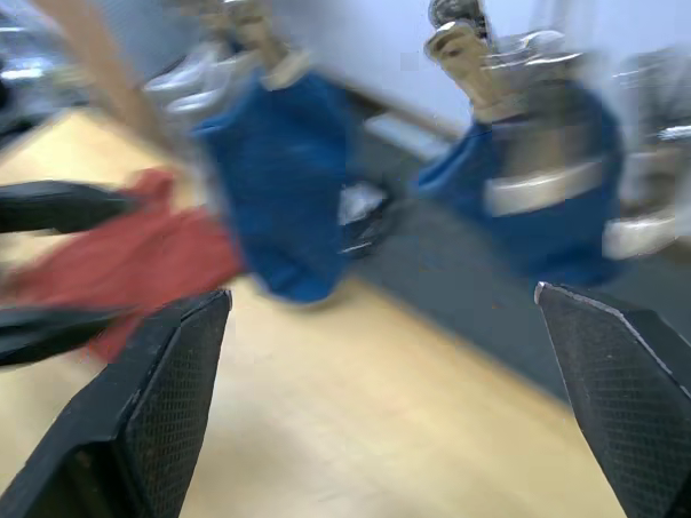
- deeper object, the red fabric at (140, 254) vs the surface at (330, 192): the red fabric at (140, 254)
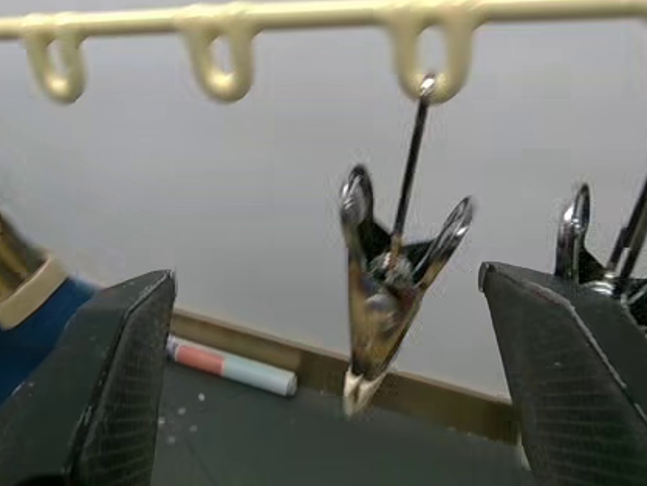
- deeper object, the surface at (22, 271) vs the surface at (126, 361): the surface at (22, 271)
